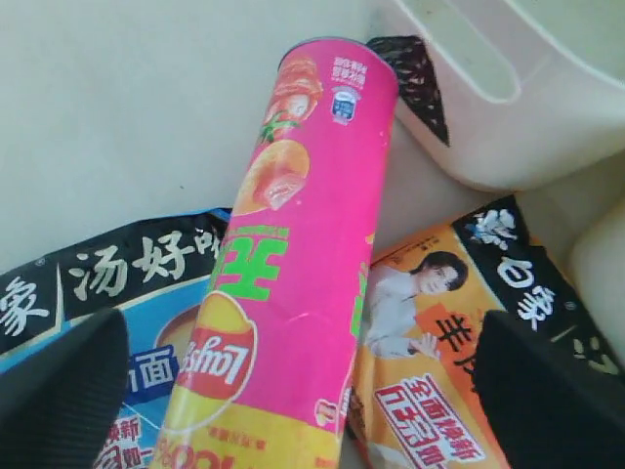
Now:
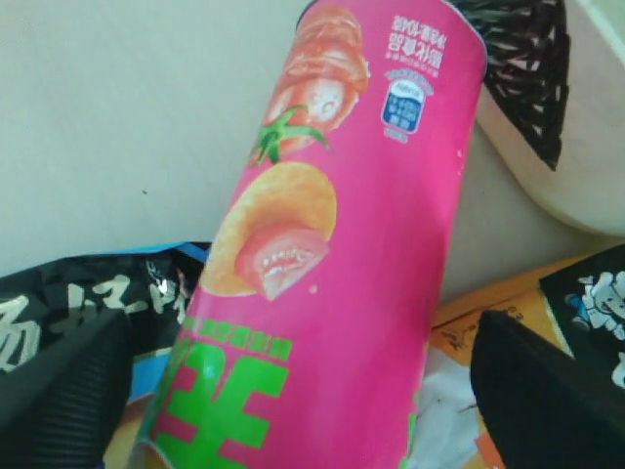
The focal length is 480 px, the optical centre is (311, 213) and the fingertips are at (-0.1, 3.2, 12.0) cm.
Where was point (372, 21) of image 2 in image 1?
[322, 61]
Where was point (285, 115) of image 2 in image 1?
[275, 117]
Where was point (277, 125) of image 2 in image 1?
[271, 123]
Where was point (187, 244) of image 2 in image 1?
[216, 209]
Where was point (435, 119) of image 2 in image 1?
[363, 113]
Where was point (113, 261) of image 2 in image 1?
[171, 221]
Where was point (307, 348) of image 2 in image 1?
[298, 230]
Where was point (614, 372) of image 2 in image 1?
[499, 267]
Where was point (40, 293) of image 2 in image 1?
[125, 242]
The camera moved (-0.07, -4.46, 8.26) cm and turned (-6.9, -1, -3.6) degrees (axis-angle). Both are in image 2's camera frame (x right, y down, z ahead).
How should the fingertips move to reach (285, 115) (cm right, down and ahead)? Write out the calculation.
Same point in image 1: (275, 117)
Lens distortion: small
With the camera's turn undone = (275, 117) rotated by (6.9, 1, 3.6) degrees = (291, 53)
Parallax in y = 53 - 115 = -62 px
Pixels from centre = 53 - 213 = -160 px
Depth = (focal length · move down - pixels from centre · move ahead) / parallax = (480 · (-4.46) - (-160) · 8.26) / (-62) = (-2140.8 - (-1321.6)) / (-62) = -819.2 / (-62) = 13.2 cm
Right of the camera = (x - centre x) · depth / focal length = (285 - 311) · 13.2 / 480 = -0.7 cm
Down from the camera = (y - centre y) · depth / focal length = (115 - 213) · 13.2 / 480 = -2.7 cm
From the fingertips = (right, down, depth) - fingertips = (-0.7, -2.7, 13.2) - (-0.1, 3.2, 12.0) = (-0.6, -5.9, 1.2) cm
Between the fingers? no
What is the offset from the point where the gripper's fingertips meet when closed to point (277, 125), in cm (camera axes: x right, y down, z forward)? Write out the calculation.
Same point in image 1: (271, 123)
Lens distortion: small
With the camera's turn undone = (271, 123) rotated by (6.9, 1, 3.6) degrees = (286, 59)
Parallax in y = 59 - 125 = -66 px
Pixels from centre = 59 - 213 = -154 px
Depth = (focal length · move down - pixels from centre · move ahead) / parallax = (480 · (-4.46) - (-154) · 8.26) / (-66) = (-2140.8 - (-1272.04)) / (-66) = -868.76 / (-66) = 13.2 cm
Right of the camera = (x - centre x) · depth / focal length = (277 - 311) · 13.2 / 480 = -0.9 cm
Down from the camera = (y - centre y) · depth / focal length = (125 - 213) · 13.2 / 480 = -2.4 cm
From the fingertips = (right, down, depth) - fingertips = (-0.9, -2.4, 13.2) - (-0.1, 3.2, 12.0) = (-0.8, -5.6, 1.2) cm
Between the fingers? no
